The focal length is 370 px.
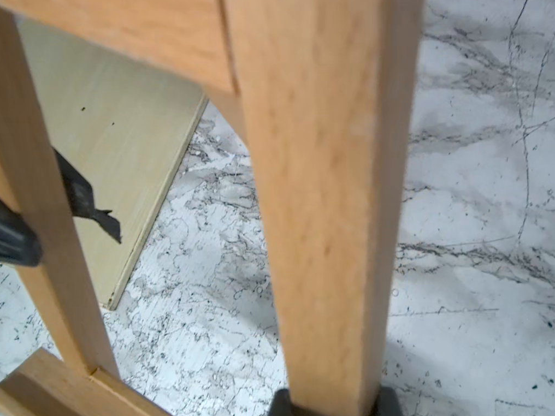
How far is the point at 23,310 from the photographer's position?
1.258ft

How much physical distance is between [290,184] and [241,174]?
1.016 feet

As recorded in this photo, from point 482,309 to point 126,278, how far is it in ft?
1.005

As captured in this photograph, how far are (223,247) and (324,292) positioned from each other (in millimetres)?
286

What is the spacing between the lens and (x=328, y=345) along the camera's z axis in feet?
0.221

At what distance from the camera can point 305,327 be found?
0.067 meters

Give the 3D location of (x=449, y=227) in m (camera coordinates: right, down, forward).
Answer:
(0.141, 0.015, 0.280)

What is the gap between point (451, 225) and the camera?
280 mm

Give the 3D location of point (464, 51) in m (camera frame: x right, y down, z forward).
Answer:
(0.178, -0.139, 0.325)

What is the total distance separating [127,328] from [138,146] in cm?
17.0

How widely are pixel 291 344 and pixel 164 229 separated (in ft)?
1.034

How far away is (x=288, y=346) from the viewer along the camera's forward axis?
72 millimetres

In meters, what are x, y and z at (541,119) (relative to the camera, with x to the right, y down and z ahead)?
(0.225, -0.070, 0.281)

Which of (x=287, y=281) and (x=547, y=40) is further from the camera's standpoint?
(x=547, y=40)

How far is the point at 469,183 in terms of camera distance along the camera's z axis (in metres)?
0.286

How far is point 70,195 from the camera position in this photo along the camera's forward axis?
0.473 feet

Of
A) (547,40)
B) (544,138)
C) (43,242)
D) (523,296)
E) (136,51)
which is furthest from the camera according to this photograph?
(547,40)

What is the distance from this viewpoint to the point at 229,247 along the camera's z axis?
13.33 inches

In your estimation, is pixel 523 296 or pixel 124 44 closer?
pixel 124 44

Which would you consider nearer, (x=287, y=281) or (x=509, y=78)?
(x=287, y=281)

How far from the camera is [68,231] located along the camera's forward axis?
0.142m

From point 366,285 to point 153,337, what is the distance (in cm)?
31.6

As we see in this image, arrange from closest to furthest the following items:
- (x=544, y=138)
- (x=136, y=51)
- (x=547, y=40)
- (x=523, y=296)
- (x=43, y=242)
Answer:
(x=136, y=51), (x=43, y=242), (x=523, y=296), (x=544, y=138), (x=547, y=40)
